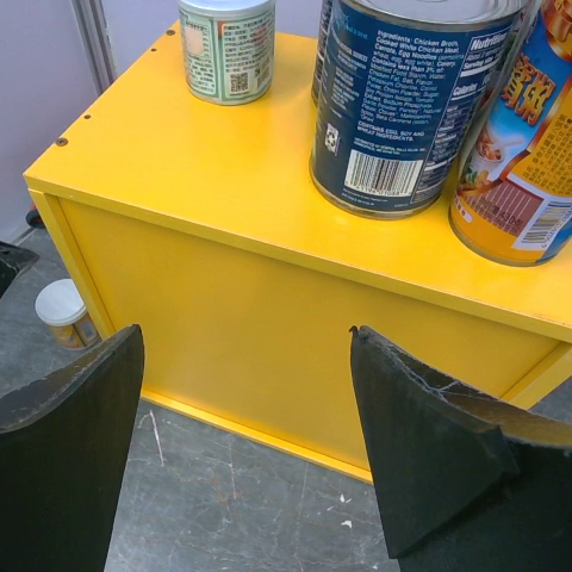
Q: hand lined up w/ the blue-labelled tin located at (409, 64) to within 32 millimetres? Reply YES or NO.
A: NO
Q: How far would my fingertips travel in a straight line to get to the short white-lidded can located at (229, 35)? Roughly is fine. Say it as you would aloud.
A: two hundred thirty-two millimetres
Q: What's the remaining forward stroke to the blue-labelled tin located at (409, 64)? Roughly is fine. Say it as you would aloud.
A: one hundred seventeen millimetres
